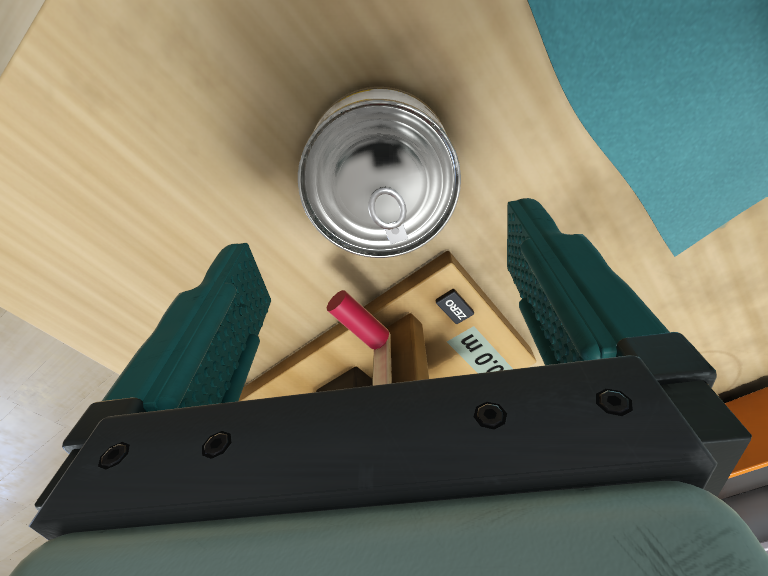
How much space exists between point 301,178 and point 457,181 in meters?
0.081

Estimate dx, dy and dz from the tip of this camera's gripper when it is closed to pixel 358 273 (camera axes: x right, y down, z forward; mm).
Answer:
(-17, 2, 133)

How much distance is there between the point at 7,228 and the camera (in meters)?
0.264

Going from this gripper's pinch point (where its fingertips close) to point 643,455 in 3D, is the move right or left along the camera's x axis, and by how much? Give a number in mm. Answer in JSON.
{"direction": "right", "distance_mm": 35}

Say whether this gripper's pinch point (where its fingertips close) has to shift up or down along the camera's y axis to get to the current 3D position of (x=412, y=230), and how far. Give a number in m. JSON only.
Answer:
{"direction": "up", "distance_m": 0.020}

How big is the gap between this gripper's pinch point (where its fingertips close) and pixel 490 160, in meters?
0.126

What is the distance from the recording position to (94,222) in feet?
0.859

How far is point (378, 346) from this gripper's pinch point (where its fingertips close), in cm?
10.6

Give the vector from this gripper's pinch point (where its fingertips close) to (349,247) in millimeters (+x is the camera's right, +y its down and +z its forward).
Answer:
(-19, -11, 80)

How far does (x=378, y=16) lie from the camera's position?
7.81 inches

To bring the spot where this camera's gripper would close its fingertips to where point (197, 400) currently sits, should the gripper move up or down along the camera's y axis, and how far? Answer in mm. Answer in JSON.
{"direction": "down", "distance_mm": 42}

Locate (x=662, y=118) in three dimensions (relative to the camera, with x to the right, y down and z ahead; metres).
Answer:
(0.157, -0.096, 0.226)

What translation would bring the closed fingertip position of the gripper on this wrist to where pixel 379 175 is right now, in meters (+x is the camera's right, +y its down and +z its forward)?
(-0.001, -0.046, 0.056)

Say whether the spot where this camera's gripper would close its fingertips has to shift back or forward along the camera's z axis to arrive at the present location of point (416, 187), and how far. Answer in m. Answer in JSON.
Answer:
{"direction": "forward", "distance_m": 0.060}

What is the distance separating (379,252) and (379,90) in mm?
86

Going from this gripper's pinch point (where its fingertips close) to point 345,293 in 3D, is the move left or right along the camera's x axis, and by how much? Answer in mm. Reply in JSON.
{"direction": "left", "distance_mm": 21}

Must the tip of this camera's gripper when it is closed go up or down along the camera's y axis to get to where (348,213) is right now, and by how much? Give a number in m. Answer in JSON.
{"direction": "up", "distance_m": 0.028}

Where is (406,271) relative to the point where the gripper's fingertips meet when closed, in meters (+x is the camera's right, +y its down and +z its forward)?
(0.018, 0.001, 0.132)

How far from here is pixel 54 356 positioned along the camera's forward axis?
143.9cm
